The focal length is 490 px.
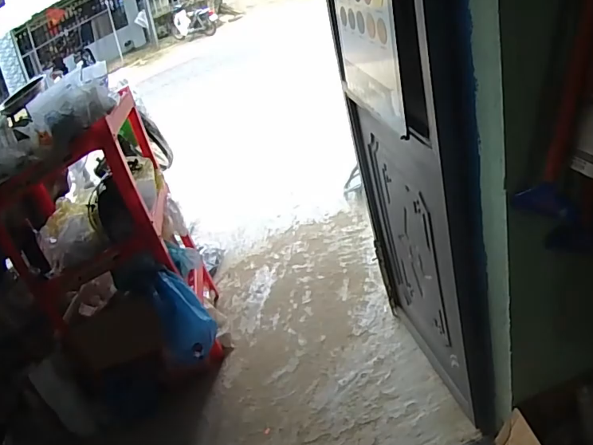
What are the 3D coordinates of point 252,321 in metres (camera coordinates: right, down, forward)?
(-0.174, 0.360, 1.839)

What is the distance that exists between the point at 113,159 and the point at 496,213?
108.4 centimetres

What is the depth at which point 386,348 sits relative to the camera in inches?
60.50

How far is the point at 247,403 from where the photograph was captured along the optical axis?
1532 mm

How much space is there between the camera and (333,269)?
6.473 feet

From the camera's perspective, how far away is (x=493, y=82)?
58.5 centimetres

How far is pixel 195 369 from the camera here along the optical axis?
1625 millimetres

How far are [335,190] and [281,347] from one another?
105.4 cm

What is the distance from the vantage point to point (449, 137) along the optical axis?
731 mm

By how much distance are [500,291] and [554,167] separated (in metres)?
0.280

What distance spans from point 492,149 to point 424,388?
93.3 cm

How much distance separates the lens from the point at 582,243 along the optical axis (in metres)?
0.698

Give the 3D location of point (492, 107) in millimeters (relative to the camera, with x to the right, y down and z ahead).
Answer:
(248, -161, 608)

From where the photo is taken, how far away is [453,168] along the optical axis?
2.479 feet

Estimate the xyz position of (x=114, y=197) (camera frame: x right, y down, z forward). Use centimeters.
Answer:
(-54.3, -9.2, 137.2)

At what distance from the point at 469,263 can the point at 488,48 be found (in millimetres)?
427

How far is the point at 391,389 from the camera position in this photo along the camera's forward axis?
1.394m
